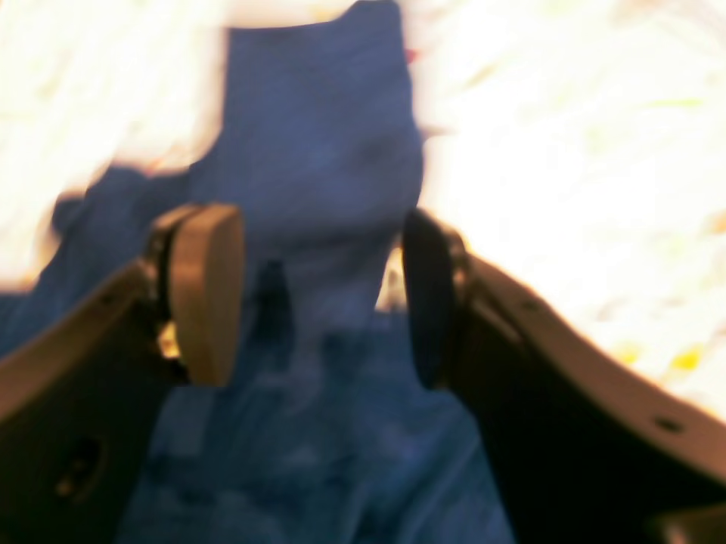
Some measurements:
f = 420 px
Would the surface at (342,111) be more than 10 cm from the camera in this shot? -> yes
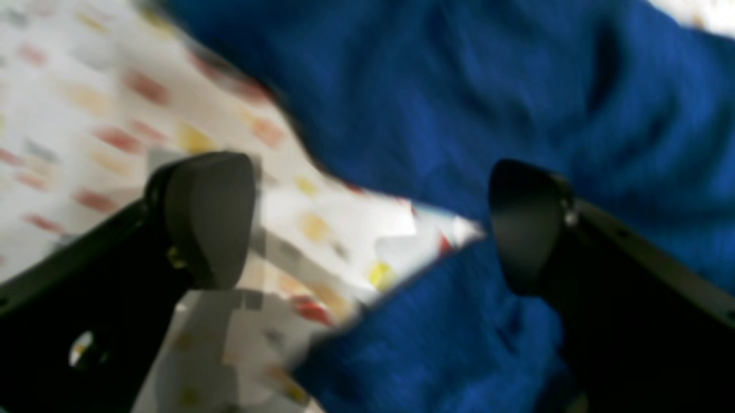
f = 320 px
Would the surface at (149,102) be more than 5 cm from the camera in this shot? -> yes
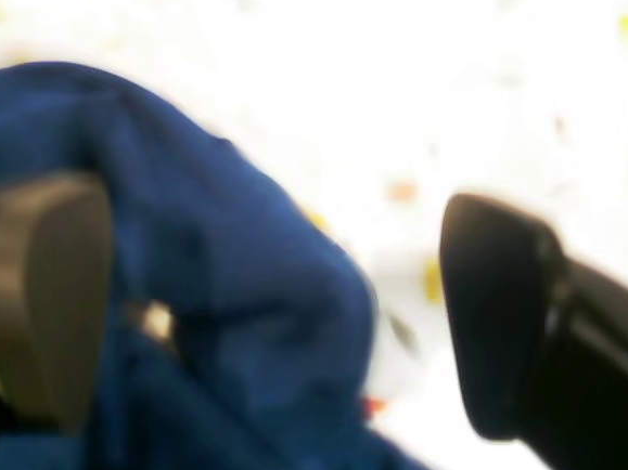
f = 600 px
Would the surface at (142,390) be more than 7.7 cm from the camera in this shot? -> yes
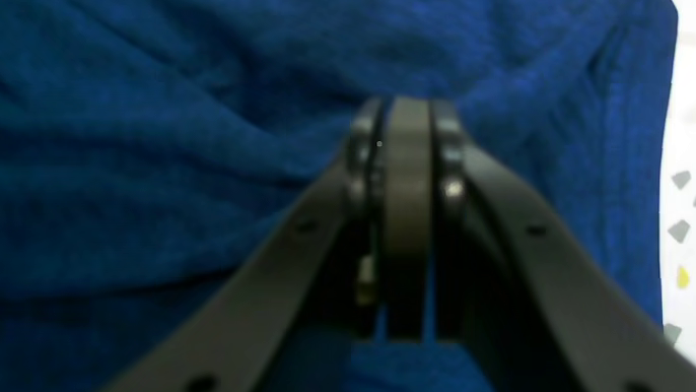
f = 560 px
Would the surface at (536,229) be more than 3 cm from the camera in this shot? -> yes
